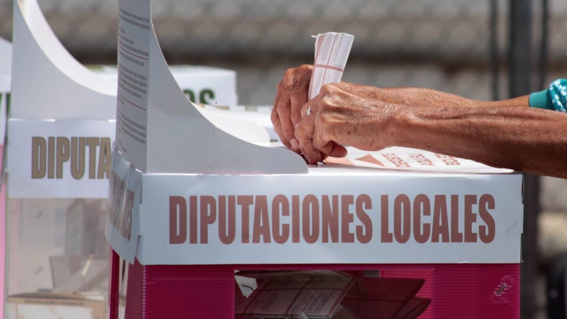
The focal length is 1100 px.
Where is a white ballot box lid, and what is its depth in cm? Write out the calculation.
Pixel: (321, 213)
Opposite edges: (108, 218), (522, 210)
Apparent span = √((522 − 108)² + (218 − 210)²) = 414 px
Actual span ≈ 43.0 cm
Depth = focal length × actual span / apparent span = 1100 × 43.0 / 414 = 114.3 cm
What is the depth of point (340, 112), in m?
1.267
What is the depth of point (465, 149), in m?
1.227
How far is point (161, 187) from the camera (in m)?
1.120
